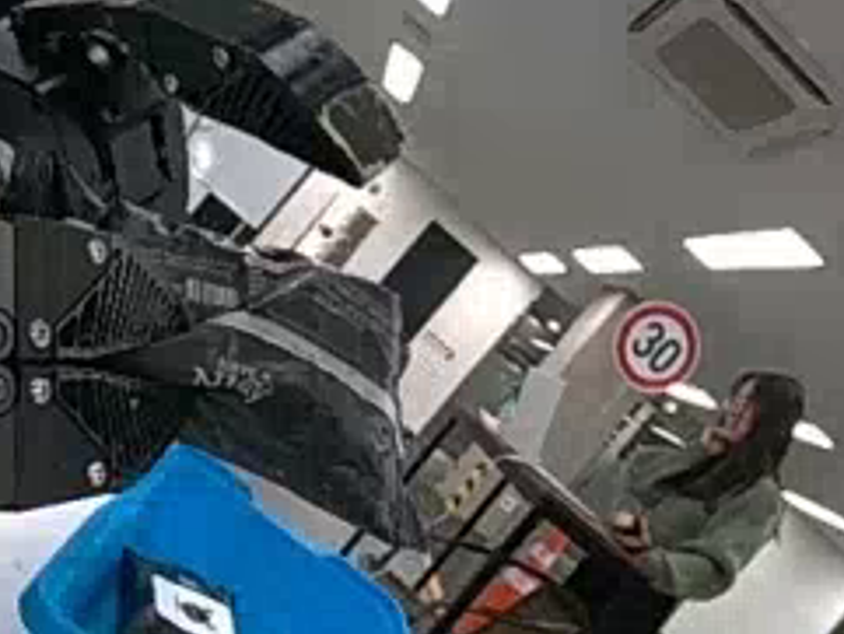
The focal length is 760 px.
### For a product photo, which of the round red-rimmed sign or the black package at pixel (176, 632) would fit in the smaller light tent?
The black package

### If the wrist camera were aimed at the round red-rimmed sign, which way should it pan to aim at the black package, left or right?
Left

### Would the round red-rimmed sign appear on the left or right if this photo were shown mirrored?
Left

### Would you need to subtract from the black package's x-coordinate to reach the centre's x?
No

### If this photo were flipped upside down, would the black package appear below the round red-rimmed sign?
No

